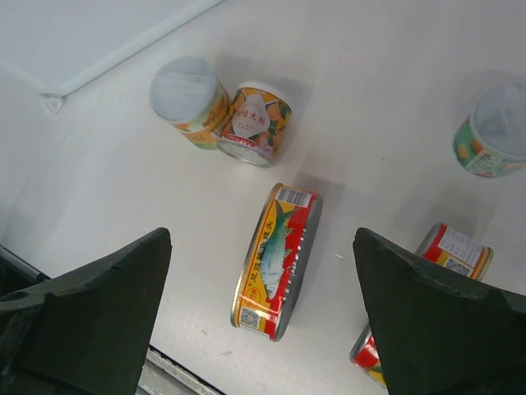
<question>Measured horizontally, which is nearer the right border of the photo: the tall can seen at [490, 140] or the small can seen at [189, 96]?</question>
<answer>the tall can</answer>
<question>Suppose someone at the camera is told the small can seen at [189, 96] is rightward of the tall can seen at [490, 140]. Were they told the truth?</question>
<answer>no</answer>
